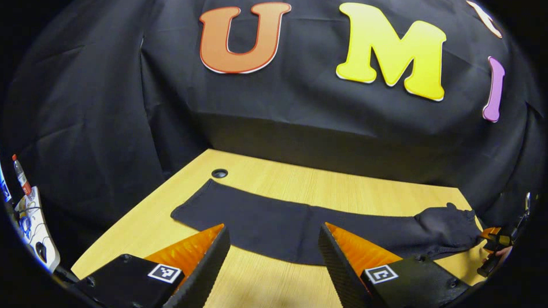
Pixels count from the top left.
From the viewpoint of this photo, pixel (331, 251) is 11 centimetres away.
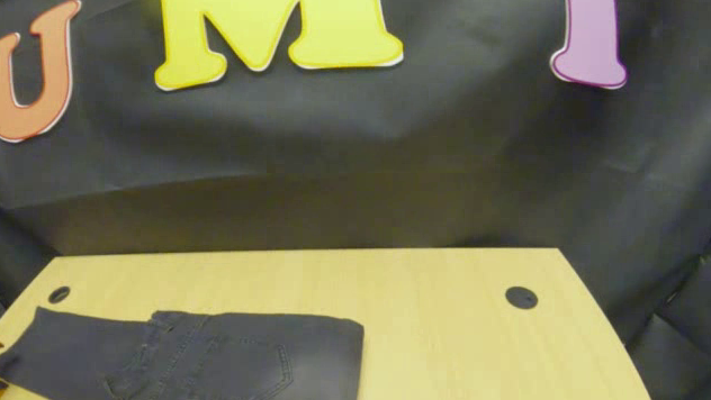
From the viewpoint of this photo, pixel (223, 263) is 66 centimetres away.
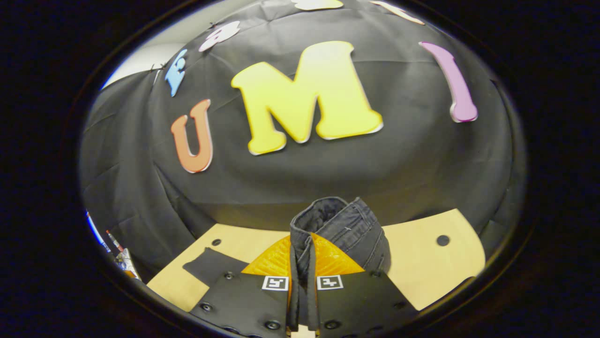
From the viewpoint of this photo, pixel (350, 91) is 31 centimetres away.
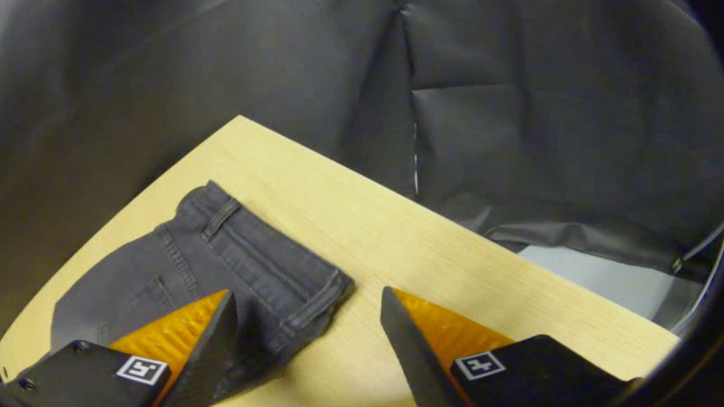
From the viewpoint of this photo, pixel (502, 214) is 94 centimetres away.
